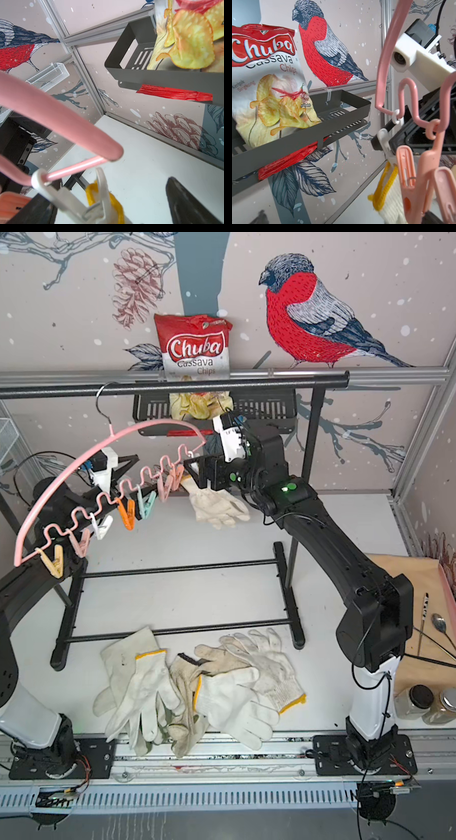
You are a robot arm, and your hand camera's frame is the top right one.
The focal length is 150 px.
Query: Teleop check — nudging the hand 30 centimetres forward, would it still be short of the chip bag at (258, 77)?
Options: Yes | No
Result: No
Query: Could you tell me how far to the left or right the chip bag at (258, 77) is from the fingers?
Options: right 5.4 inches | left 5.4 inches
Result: left 5.4 inches
